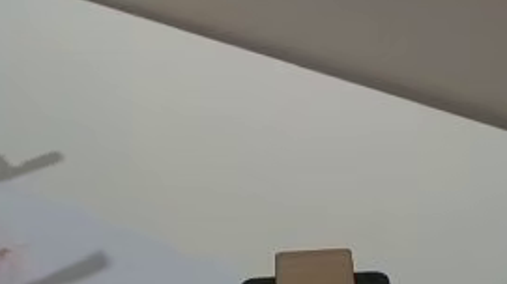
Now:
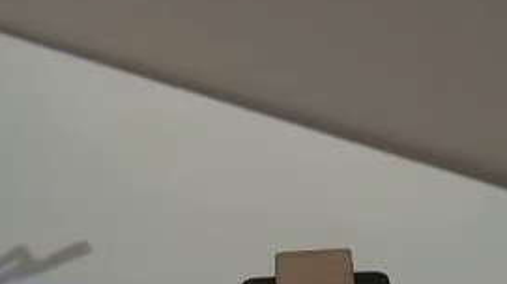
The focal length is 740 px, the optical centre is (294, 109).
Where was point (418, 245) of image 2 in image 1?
[370, 157]
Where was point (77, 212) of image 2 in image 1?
[53, 126]
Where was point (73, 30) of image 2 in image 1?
out of view
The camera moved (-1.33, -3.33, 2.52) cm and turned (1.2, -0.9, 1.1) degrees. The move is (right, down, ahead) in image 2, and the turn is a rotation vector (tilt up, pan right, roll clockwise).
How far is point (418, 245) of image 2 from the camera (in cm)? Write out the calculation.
Match in image 1: (370, 157)
Lens distortion: small
Without the rotation = (370, 157) rotated by (-1.2, 0.9, -1.1) degrees = (383, 171)
Disparity in y = 171 - 245 = -74 px
Pixels from centre = 171 - 109 = 62 px
Depth = (focal length × move down - pixels from centre × move ahead) / disparity = (740 × (-3.33) - 62 × 2.52) / (-74) = (-2464.2 - 156.24) / (-74) = -2620.44 / (-74) = 35.4 cm
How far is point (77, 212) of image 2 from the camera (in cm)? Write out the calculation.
Match in image 1: (53, 126)
Lens distortion: small
Without the rotation = (53, 126) rotated by (-1.2, 0.9, -1.1) degrees = (66, 146)
Disparity in y = 146 - 212 = -66 px
Pixels from centre = 146 - 109 = 37 px
Depth = (focal length × move down - pixels from centre × move ahead) / disparity = (740 × (-3.33) - 37 × 2.52) / (-66) = (-2464.2 - 93.24) / (-66) = -2557.44 / (-66) = 38.7 cm
